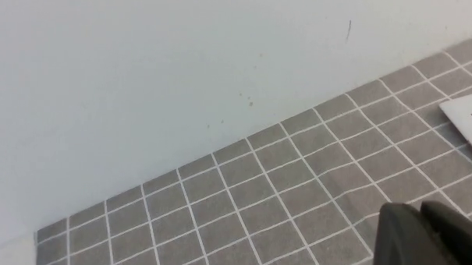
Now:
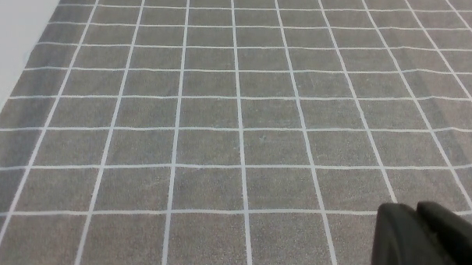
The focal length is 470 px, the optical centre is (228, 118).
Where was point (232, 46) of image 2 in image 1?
[202, 255]
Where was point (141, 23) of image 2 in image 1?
[115, 261]
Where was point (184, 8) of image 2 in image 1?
[147, 223]
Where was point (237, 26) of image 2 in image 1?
[199, 226]
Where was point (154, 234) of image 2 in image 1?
out of view
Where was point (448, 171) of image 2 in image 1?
out of view
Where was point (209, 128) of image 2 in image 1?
out of view
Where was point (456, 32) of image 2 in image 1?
[383, 153]
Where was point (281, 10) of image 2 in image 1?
[230, 189]
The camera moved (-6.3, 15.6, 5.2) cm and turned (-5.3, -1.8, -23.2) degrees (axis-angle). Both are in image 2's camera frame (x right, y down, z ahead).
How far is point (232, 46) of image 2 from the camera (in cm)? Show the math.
Same point in image 1: (202, 255)
Lens distortion: small
With the camera's turn undone = (202, 255) rotated by (5.3, 1.8, 23.2) degrees = (175, 192)
Shift in y = 192 - 46 = 146 px
Pixels from centre = 192 - 118 = 74 px
Depth = (focal length * move down - pixels from centre * move ahead) / shift = (470 * 15.6 - 74 * 5.2) / 146 = (7332 - 384.8) / 146 = 6947.2 / 146 = 47.6 cm
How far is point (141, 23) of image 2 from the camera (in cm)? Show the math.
Same point in image 1: (115, 261)
Lens distortion: small
With the camera's turn undone = (115, 261) rotated by (5.3, 1.8, 23.2) degrees = (95, 164)
Shift in y = 164 - 23 = 141 px
Pixels from centre = 164 - 118 = 46 px
Depth = (focal length * move down - pixels from centre * move ahead) / shift = (470 * 15.6 - 46 * 5.2) / 141 = (7332 - 239.2) / 141 = 7092.8 / 141 = 50.3 cm
